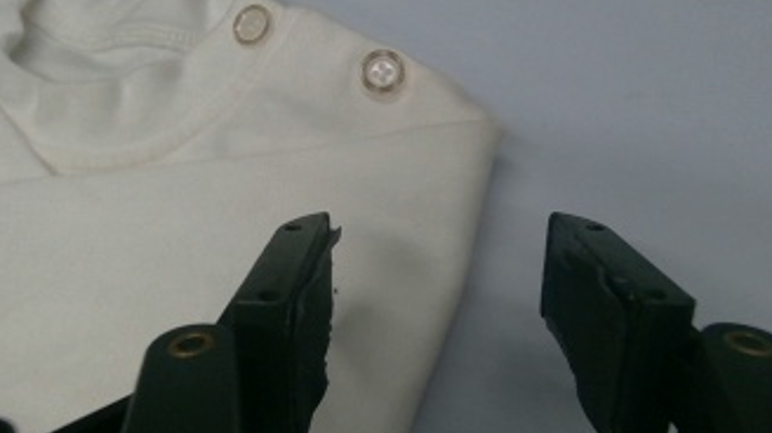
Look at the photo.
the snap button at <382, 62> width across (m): 0.011
